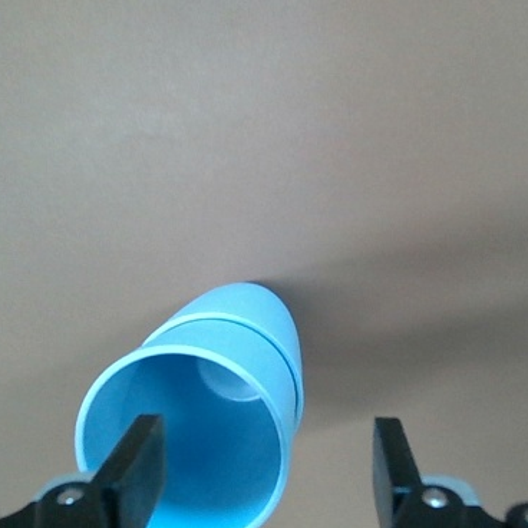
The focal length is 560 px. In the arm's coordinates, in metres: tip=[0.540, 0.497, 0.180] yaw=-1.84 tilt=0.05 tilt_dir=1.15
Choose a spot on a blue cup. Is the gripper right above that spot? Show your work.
Blue cup: at (224, 474)
Where the gripper would land: (285, 389)
Offset right in the picture ≈ -0.029 m
Offset up in the picture ≈ -0.046 m
Picture right, in the arm's axes = (cos(yaw), sin(yaw)) = (cos(-1.84), sin(-1.84)) = (-0.266, -0.964)
Picture up, in the arm's axes = (-sin(yaw), cos(yaw)) = (0.964, -0.266)
Move = offset right × picture right + offset up × picture up = -0.029 × (-0.266, -0.964) + (-0.046) × (0.964, -0.266) = (-0.037, 0.040) m
Target = tip + move = (0.540, 0.497) + (-0.037, 0.040) = (0.503, 0.537) m
Distance to move = √((-0.037)² + 0.040²) = 0.054 m
Lined up (within 0.02 m)? 0.054 ≥ 0.02, so no
